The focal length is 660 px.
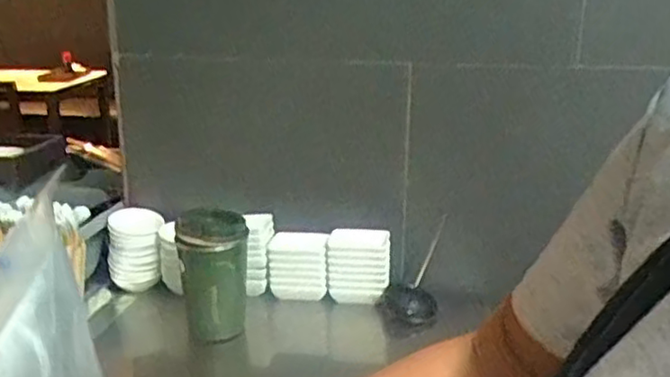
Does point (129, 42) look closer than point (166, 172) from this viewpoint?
Yes

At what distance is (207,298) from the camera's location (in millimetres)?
760

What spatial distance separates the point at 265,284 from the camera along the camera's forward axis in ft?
2.945

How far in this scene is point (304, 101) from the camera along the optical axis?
0.879 meters

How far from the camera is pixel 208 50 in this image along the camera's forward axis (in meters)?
0.939

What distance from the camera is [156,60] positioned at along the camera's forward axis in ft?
2.949

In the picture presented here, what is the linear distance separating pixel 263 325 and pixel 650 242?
2.271 ft

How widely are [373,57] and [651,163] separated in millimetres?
578

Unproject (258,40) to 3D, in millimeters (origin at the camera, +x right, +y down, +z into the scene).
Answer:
(-107, -209, 935)

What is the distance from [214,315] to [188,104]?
0.372 m

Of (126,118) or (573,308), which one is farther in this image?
(126,118)

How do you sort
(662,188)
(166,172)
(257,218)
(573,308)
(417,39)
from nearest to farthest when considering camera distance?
(662,188) → (573,308) → (417,39) → (257,218) → (166,172)

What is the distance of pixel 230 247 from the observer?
29.91 inches

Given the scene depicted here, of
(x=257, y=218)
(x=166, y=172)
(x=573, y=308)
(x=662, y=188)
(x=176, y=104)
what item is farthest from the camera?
(x=166, y=172)

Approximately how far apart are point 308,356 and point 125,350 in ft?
0.790

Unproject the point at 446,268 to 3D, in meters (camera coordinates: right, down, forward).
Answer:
(0.154, 0.110, 0.919)

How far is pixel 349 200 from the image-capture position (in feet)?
2.948

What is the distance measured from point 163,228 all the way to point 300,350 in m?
0.251

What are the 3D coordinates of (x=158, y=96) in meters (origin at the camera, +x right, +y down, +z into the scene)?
(-0.257, -0.135, 0.967)

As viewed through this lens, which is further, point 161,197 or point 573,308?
point 161,197

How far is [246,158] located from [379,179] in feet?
1.112

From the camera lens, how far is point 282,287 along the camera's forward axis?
2.915ft

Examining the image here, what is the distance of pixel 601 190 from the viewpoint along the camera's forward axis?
0.320 m
